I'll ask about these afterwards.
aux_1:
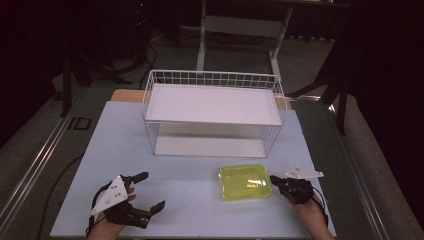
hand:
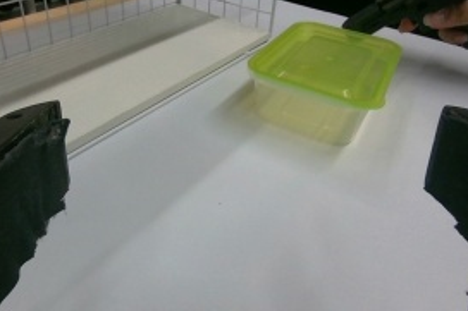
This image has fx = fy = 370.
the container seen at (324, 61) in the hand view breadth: 4.5 inches
